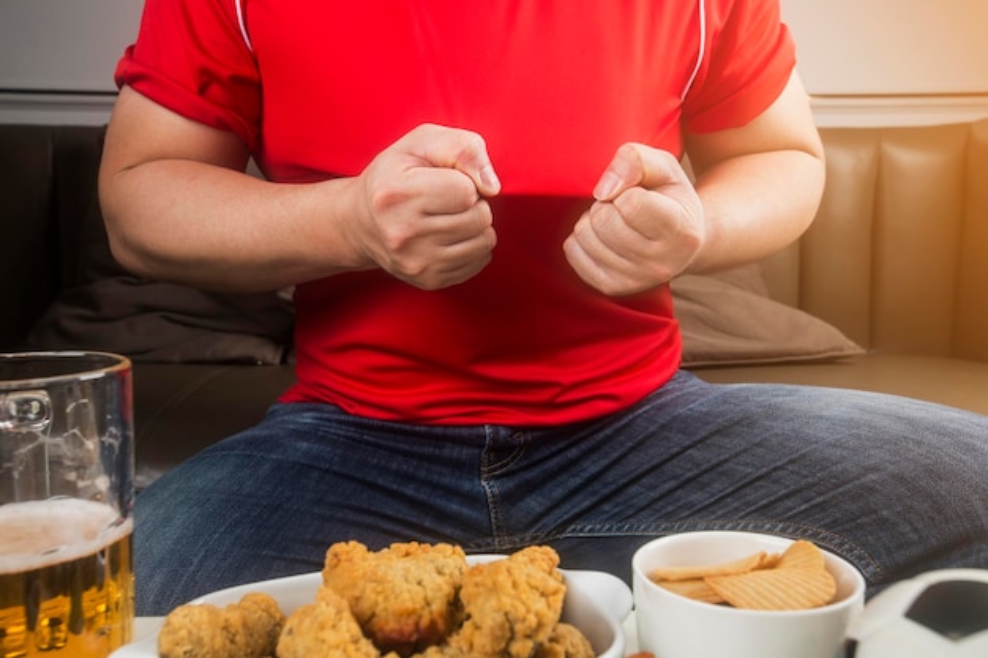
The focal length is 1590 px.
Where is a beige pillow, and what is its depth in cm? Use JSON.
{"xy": [748, 324], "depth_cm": 193.8}
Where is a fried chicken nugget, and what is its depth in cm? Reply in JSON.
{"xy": [400, 590], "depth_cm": 74.3}
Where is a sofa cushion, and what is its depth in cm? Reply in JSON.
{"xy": [166, 322], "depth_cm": 196.5}
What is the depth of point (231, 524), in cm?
103.8
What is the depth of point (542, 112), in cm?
117.3
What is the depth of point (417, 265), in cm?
105.0
